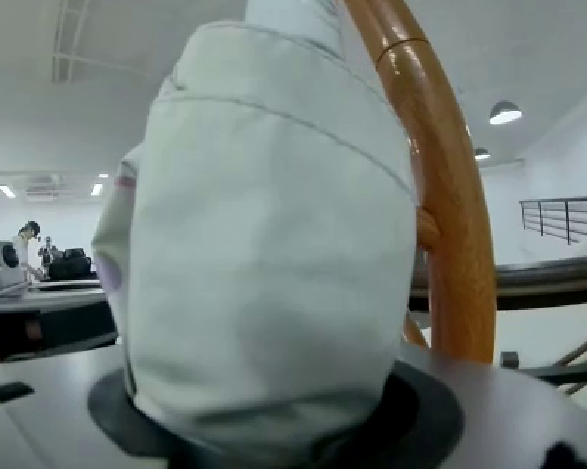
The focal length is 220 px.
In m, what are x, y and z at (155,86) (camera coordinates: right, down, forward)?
(-1.935, -2.116, 2.421)

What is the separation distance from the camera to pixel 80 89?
1898mm

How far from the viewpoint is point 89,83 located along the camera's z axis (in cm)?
192.4

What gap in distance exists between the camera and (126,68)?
1973 millimetres

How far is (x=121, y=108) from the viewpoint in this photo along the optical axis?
7.912 ft

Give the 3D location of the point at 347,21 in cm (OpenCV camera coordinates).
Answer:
(74.3, -261.7, 206.9)

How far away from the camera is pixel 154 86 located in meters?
2.414

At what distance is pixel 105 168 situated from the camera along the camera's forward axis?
9.532 feet

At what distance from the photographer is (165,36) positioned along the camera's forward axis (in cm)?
176.0

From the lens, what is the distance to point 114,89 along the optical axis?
217.2cm

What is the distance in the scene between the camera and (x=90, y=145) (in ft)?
8.264
